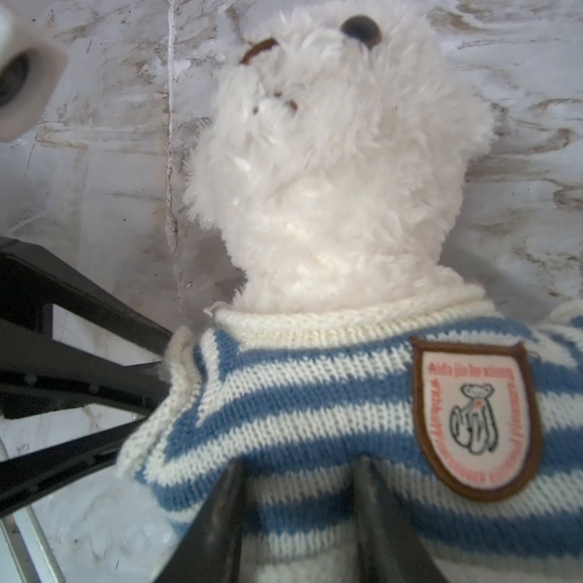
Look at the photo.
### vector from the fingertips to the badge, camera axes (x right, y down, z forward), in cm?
(4.8, -1.9, -0.7)

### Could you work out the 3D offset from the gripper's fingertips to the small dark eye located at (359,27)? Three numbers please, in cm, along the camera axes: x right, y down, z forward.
(2.3, -13.7, 2.3)

